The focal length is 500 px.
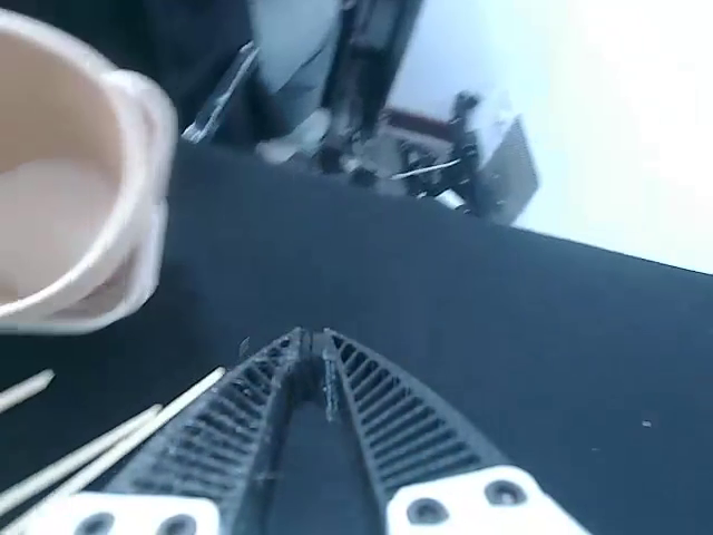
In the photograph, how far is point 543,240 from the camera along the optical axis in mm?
406

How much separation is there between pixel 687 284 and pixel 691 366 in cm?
8.5

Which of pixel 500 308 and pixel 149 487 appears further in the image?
pixel 500 308

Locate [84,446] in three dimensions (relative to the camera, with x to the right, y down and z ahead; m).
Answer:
(-0.125, 0.086, 0.238)

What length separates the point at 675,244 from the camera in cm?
84.3

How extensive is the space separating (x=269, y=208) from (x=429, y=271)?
4.75 inches

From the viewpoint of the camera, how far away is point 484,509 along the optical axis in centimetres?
7.6

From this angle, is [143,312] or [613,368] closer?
[143,312]

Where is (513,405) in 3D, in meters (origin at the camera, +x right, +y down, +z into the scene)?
(0.098, 0.086, 0.308)

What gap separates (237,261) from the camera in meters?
0.320

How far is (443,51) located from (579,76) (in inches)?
20.48

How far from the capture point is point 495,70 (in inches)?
56.14

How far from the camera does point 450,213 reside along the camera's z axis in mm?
398

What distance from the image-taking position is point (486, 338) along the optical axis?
0.333m

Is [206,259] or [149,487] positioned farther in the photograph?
[206,259]

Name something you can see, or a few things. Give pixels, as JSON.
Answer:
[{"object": "cup", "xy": [56, 212]}]

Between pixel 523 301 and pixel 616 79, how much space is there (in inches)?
33.96

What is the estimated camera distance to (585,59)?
1107 millimetres
